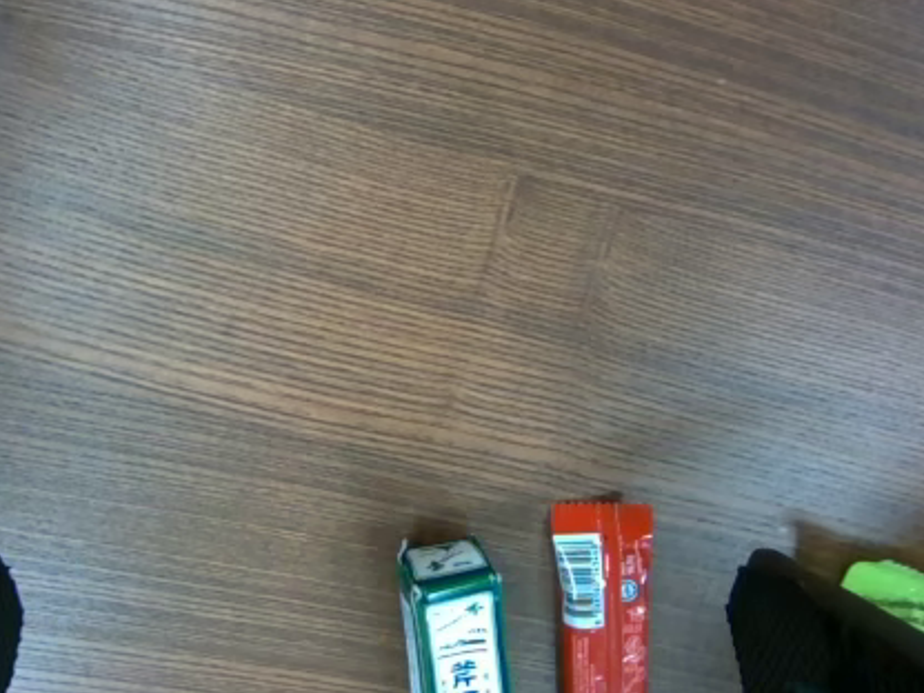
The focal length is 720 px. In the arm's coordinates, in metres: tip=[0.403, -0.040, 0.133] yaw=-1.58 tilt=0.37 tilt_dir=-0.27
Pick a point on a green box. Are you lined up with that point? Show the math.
Green box: pixel (454, 614)
Spot straight below the gripper: (332, 397)
Offset right in the picture ~ 0.038 m
Offset up in the picture ~ -0.065 m
Picture right, in the arm's axes = (cos(yaw), sin(yaw)) = (cos(-1.58), sin(-1.58)) = (-0.009, -1.000)
Picture up, in the arm's axes = (-sin(yaw), cos(yaw)) = (1.000, -0.009)
Move = offset right * picture right + offset up * picture up = 0.038 * (-0.009, -1.000) + (-0.065) * (1.000, -0.009) = (-0.065, -0.037) m
New position = tip + move = (0.403, -0.040) + (-0.065, -0.037) = (0.338, -0.077) m
Length of the move = sqrt((-0.065)**2 + (-0.037)**2) = 0.075 m
Lined up (within 0.02 m)? 0.075 >= 0.02, so no
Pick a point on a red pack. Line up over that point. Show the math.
Red pack: pixel (603, 531)
Spot straight below the gripper: (332, 397)
Offset right in the picture ~ 0.093 m
Offset up in the picture ~ -0.047 m
Picture right, in the arm's axes = (cos(yaw), sin(yaw)) = (cos(-1.58), sin(-1.58)) = (-0.009, -1.000)
Picture up, in the arm's axes = (-sin(yaw), cos(yaw)) = (1.000, -0.009)
Move = offset right * picture right + offset up * picture up = 0.093 * (-0.009, -1.000) + (-0.047) * (1.000, -0.009) = (-0.048, -0.093) m
New position = tip + move = (0.403, -0.040) + (-0.048, -0.093) = (0.355, -0.133) m
Length of the move = sqrt((-0.048)**2 + (-0.093)**2) = 0.105 m
Lined up before the move (within 0.02 m)? 0.105 >= 0.02, so no
